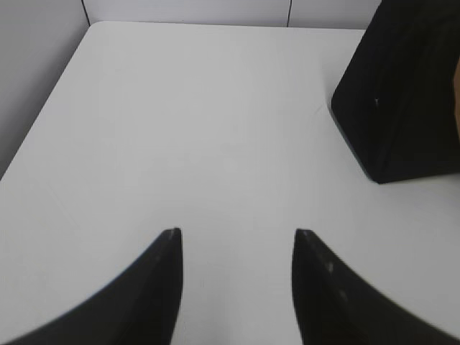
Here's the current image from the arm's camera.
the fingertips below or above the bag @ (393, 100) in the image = below
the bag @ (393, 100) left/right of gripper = right
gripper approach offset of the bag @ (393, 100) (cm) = 28.8
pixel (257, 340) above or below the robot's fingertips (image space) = below
